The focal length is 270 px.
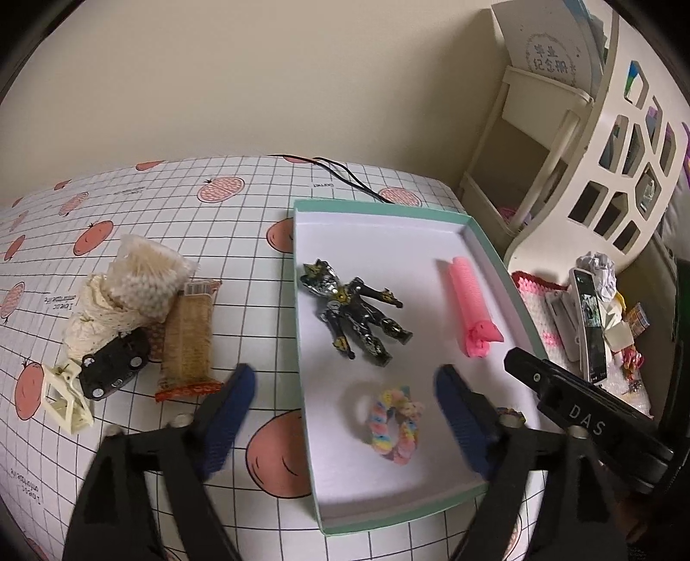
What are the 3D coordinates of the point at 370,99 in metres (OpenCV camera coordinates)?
(0.047, -0.356, 0.379)

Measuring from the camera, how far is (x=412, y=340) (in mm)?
218

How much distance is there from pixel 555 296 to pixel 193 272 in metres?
0.459

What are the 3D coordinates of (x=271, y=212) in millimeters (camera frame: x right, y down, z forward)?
(-86, -100, 296)

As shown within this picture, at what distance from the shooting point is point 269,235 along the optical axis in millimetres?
271

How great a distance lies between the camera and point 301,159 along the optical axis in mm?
392

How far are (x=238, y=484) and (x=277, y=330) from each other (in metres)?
0.123

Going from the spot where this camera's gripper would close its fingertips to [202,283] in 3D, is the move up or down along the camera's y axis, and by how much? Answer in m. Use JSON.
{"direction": "up", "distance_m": 0.046}

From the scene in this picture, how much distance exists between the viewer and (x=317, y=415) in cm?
16.9

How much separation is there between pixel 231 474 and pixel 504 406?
226mm

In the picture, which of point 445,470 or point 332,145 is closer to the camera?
point 445,470

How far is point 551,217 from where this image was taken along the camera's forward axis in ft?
0.774

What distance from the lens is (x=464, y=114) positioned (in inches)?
15.44

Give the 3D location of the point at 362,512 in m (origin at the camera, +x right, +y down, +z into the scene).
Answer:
(0.012, 0.141, 0.131)

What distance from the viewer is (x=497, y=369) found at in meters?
0.214

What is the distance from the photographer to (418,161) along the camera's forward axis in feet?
1.584

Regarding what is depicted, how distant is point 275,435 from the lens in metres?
0.157

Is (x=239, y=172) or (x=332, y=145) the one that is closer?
(x=239, y=172)

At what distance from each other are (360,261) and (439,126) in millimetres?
378

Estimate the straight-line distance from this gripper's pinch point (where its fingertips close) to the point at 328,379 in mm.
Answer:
63

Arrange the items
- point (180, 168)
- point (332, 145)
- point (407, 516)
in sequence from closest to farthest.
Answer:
1. point (407, 516)
2. point (180, 168)
3. point (332, 145)

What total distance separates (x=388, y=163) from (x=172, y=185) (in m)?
0.404

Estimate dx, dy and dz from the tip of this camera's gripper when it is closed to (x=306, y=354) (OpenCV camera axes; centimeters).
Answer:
(-2.8, 0.9, 6.5)

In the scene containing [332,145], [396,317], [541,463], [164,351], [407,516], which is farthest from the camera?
[332,145]

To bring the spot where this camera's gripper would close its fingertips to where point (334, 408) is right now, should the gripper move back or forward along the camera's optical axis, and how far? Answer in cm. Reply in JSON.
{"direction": "forward", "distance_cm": 4.4}

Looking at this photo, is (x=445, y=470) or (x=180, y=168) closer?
(x=445, y=470)

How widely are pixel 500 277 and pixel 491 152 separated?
13.98 inches
